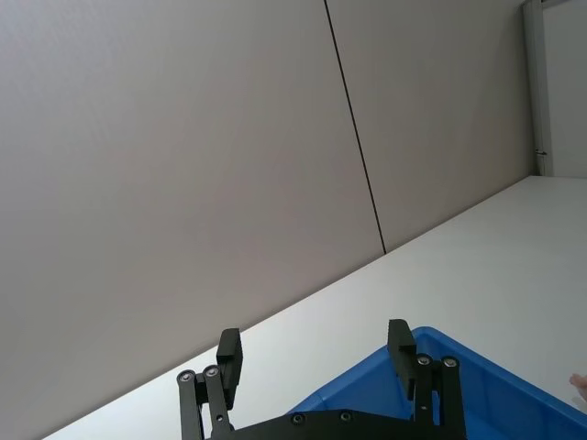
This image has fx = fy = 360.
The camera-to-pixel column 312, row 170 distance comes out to 569 mm.
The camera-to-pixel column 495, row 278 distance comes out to 498 mm.
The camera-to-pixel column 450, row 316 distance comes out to 452 mm.
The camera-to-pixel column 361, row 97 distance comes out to 587 mm.
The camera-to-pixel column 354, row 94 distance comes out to 581 mm.
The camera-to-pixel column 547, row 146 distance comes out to 725 mm.
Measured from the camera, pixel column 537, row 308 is 422 mm away.
